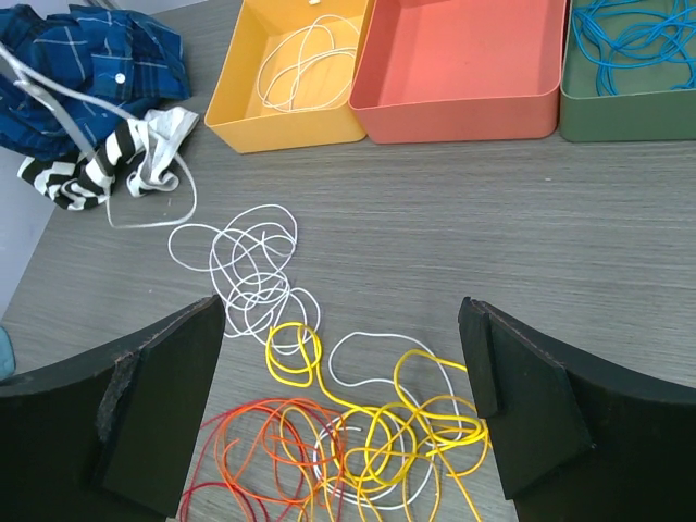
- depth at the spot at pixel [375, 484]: 12.8 in
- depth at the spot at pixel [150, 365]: 3.8 in
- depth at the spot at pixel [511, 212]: 14.3 in
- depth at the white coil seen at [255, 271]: 17.6 in
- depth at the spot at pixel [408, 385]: 13.6 in
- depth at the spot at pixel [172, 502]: 4.3 in
